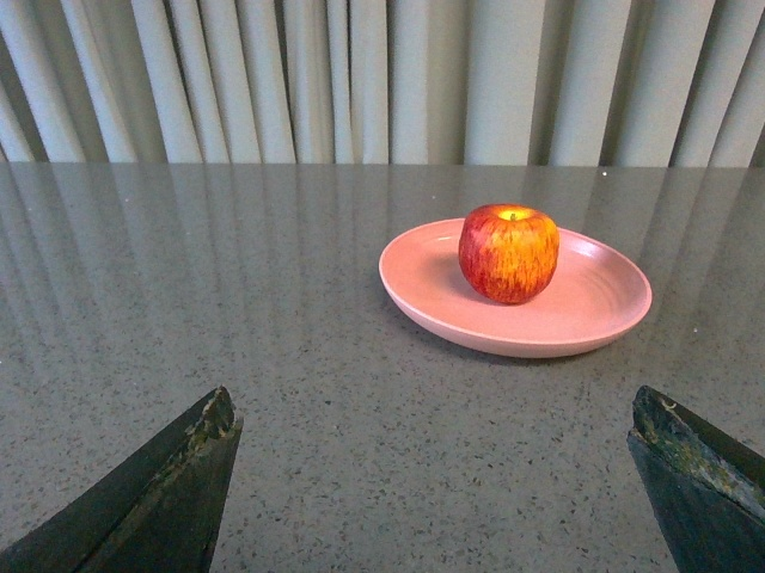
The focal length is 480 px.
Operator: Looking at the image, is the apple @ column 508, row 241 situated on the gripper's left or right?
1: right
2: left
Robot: 1
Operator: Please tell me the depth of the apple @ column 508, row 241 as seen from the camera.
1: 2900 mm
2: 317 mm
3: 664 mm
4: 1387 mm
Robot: 2
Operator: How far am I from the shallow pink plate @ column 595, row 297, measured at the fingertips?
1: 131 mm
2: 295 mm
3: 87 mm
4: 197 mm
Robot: 2
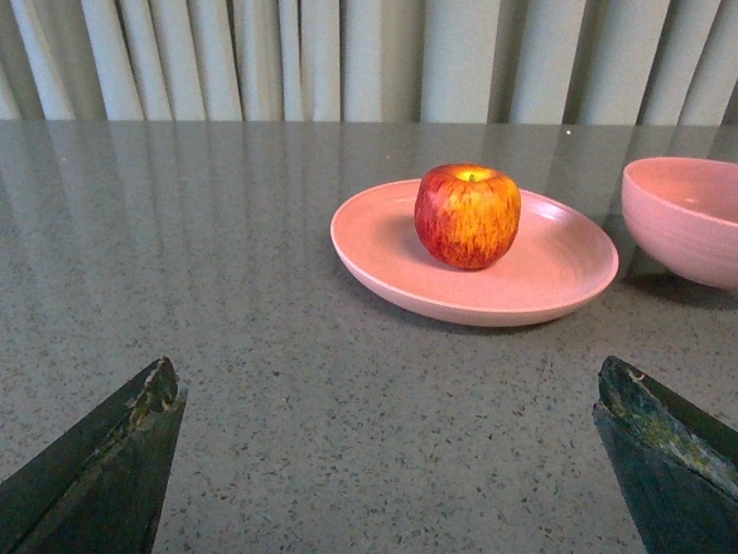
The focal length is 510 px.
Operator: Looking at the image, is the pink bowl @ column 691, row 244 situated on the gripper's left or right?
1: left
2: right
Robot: 2
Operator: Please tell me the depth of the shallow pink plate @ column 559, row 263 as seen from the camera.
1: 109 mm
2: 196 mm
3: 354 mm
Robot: 3
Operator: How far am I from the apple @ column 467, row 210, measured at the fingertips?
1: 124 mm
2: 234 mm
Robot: 2
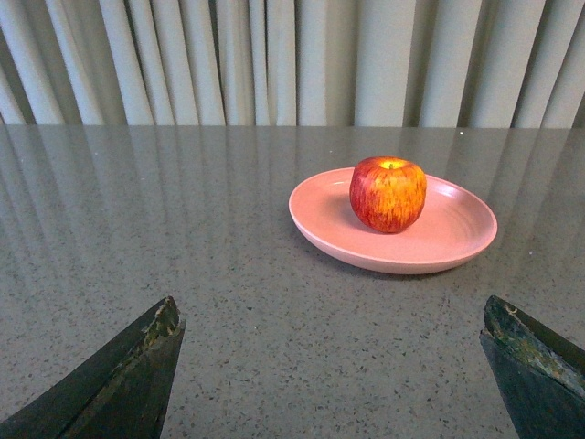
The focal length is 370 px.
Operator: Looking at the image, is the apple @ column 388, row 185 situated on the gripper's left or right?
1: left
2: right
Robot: 2
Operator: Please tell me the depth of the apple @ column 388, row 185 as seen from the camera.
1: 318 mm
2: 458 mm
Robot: 1
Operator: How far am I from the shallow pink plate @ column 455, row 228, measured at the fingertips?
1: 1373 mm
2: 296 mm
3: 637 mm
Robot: 2
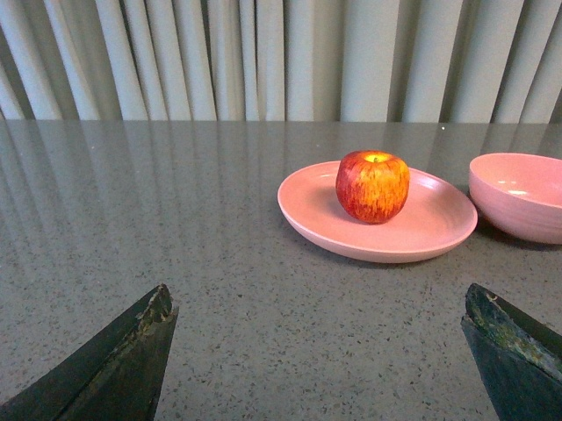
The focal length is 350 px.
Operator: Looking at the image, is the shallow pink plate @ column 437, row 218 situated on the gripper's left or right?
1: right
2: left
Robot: 1
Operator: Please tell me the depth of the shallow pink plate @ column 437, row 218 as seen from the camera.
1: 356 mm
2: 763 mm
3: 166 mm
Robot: 1
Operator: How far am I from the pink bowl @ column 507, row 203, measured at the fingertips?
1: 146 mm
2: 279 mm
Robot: 2
